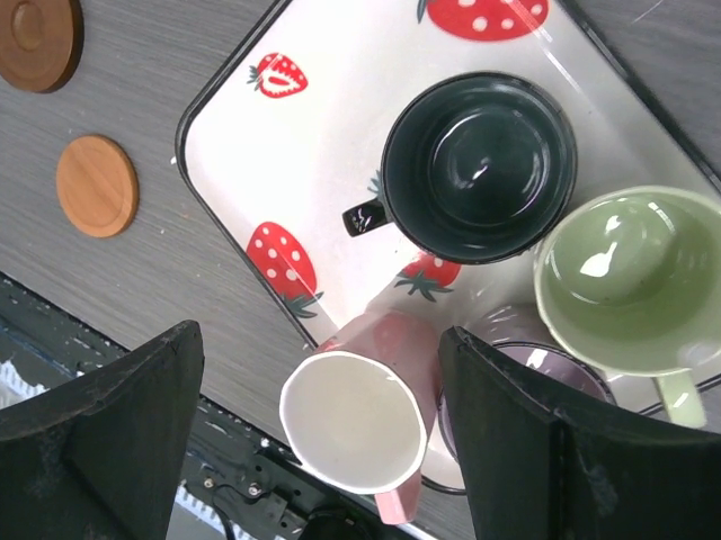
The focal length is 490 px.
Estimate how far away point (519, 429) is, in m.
0.087
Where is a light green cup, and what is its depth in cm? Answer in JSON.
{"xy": [649, 261], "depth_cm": 28.3}
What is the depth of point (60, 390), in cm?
9.3
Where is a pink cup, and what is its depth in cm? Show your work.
Pixel: (361, 390)
Edge pixels: (282, 394), (432, 425)
Size in pixels = sqrt((432 - 282)^2 + (425 - 394)^2) = 153 px
Physical size ≈ 8.2 cm
Distance = focal length * physical size / size in pixels = 490 * 8.2 / 153 = 26.3 cm
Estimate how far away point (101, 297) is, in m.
0.465
